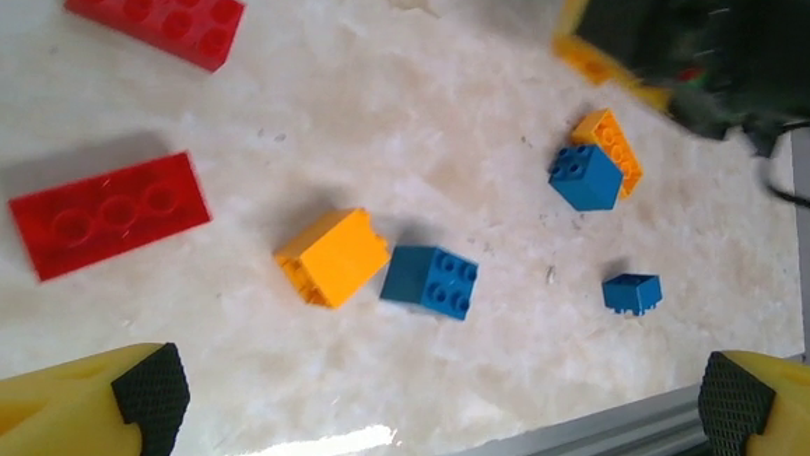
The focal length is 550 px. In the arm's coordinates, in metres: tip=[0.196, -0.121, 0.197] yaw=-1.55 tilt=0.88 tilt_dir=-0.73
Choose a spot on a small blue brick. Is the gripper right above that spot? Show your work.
Small blue brick: pixel (430, 277)
Where the gripper would land: (167, 298)
Offset right in the picture ≈ 0.114 m
Offset up in the picture ≈ 0.009 m
Picture right, in the arm's axes = (cos(yaw), sin(yaw)) = (cos(-1.55), sin(-1.55)) = (0.021, -1.000)
Picture up, in the arm's axes = (-sin(yaw), cos(yaw)) = (1.000, 0.021)
Move = offset right · picture right + offset up · picture up = 0.114 · (0.021, -1.000) + 0.009 · (1.000, 0.021) = (0.011, -0.114) m
New position = tip + move = (0.196, -0.121) + (0.011, -0.114) = (0.207, -0.235) m
Length of the move = √(0.011² + (-0.114)²) = 0.115 m
Lined up (within 0.02 m)? 0.115 ≥ 0.02, so no
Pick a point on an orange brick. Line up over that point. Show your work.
Orange brick: pixel (340, 252)
Where the gripper would land: (167, 298)
Offset right in the picture ≈ 0.066 m
Offset up in the picture ≈ 0.021 m
Picture right, in the arm's axes = (cos(yaw), sin(yaw)) = (cos(-1.55), sin(-1.55)) = (0.021, -1.000)
Picture up, in the arm's axes = (-sin(yaw), cos(yaw)) = (1.000, 0.021)
Move = offset right · picture right + offset up · picture up = 0.066 · (0.021, -1.000) + 0.021 · (1.000, 0.021) = (0.022, -0.066) m
New position = tip + move = (0.196, -0.121) + (0.022, -0.066) = (0.218, -0.187) m
Length of the move = √(0.022² + (-0.066)²) = 0.070 m
Lined up already (within 0.02 m)? 0.070 ≥ 0.02, so no
